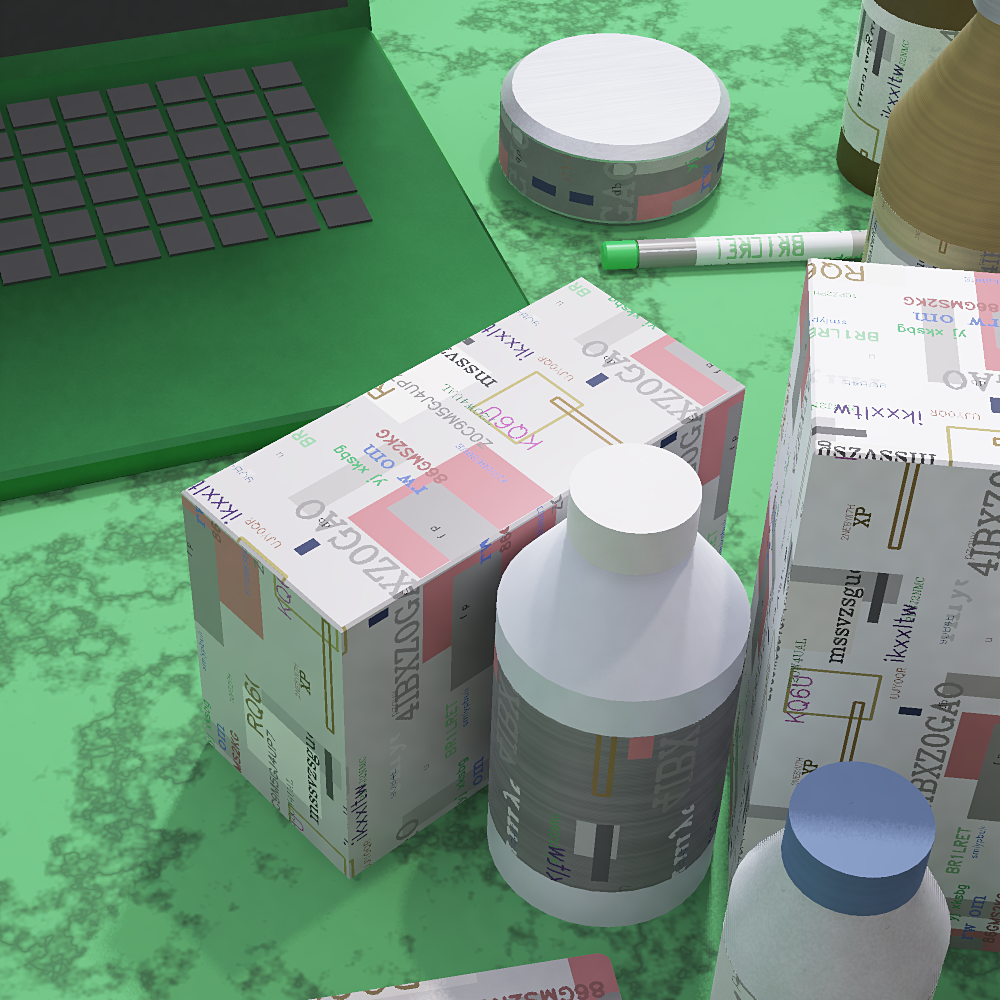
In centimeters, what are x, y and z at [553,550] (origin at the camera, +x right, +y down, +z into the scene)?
(1.2, 1.2, 47.3)

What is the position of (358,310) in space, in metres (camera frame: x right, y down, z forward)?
(-0.048, -0.064, 0.688)

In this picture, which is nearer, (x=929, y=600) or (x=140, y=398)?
(x=929, y=600)

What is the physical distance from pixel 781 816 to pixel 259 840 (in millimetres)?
141

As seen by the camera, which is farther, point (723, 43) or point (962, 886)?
point (723, 43)

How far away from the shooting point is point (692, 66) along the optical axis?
2.510 feet

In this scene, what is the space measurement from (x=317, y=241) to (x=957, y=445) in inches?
13.72

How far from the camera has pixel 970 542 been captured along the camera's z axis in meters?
0.425

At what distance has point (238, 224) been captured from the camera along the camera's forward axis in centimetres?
72.0

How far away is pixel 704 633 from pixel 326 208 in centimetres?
31.3

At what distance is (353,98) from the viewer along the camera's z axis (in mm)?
784

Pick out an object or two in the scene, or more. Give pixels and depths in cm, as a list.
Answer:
- bottle (838, 897): 41.4 cm
- can (613, 129): 73.2 cm

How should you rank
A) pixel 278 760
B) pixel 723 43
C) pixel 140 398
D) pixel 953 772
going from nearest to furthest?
pixel 953 772
pixel 278 760
pixel 140 398
pixel 723 43

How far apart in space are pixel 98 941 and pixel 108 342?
0.227 metres

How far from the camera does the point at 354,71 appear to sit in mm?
799

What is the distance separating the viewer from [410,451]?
512mm

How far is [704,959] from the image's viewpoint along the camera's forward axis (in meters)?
0.517

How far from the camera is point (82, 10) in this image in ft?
2.574
